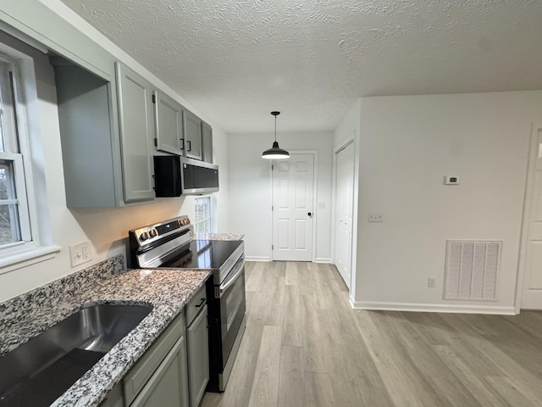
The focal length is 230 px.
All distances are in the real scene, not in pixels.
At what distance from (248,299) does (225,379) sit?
1245 mm

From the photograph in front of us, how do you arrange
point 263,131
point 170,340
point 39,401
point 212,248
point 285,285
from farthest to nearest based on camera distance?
point 263,131 > point 285,285 > point 212,248 > point 170,340 > point 39,401

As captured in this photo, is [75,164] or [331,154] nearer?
[75,164]

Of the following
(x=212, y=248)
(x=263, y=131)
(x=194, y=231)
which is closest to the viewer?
(x=212, y=248)

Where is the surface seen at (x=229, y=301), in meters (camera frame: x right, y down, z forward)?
(-0.33, 0.78, 1.83)

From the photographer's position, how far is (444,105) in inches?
97.6

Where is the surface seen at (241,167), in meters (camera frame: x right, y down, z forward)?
(-0.55, -0.67, 4.30)

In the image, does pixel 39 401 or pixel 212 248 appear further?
pixel 212 248

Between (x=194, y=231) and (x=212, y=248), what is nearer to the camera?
(x=212, y=248)

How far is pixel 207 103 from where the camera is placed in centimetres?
272

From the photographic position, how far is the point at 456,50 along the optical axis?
164 cm

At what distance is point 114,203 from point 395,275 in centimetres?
284

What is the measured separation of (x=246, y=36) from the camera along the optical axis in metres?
1.47

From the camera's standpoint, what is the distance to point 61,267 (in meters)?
1.26

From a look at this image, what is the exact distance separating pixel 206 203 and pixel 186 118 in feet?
5.56

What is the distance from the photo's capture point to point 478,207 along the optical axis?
2.54 metres

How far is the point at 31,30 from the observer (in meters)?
0.87

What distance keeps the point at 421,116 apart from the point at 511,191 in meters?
1.27

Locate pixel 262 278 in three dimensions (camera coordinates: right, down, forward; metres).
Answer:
(-0.13, 1.18, 3.61)

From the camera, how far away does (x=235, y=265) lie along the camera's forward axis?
1.99 metres

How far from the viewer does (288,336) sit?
2.26 metres

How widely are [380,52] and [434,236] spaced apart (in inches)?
80.4

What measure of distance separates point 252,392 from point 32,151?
2.01 metres
